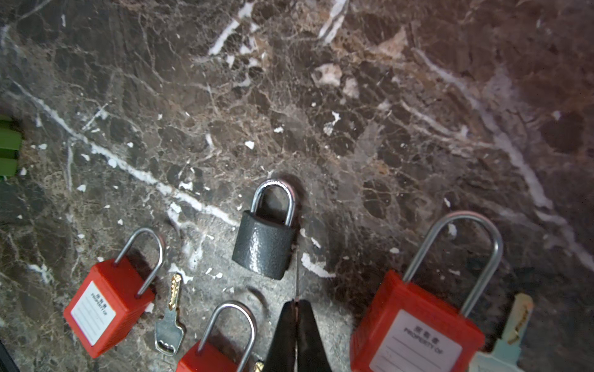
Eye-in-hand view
Q: Check this for me: is the small dark padlock seen at (264, 238) narrower than 0.05m? Reply YES or NO.
A: YES
Q: Going by the photo, to move the key seen at (170, 331) to where the padlock shackle seen at (462, 214) is, would you go right or left?
A: Right
Q: In the image, going from the small dark padlock seen at (264, 238) to the key seen at (170, 331), is the direction up or down?
A: Down
Q: What vertical direction in the picture is the padlock shackle seen at (462, 214) from the key seen at (170, 331), up or down?
A: Up
Q: With the padlock shackle seen at (462, 214) as the goal, is the required motion of the small dark padlock seen at (264, 238) to the left or to the right in the image?
A: Right
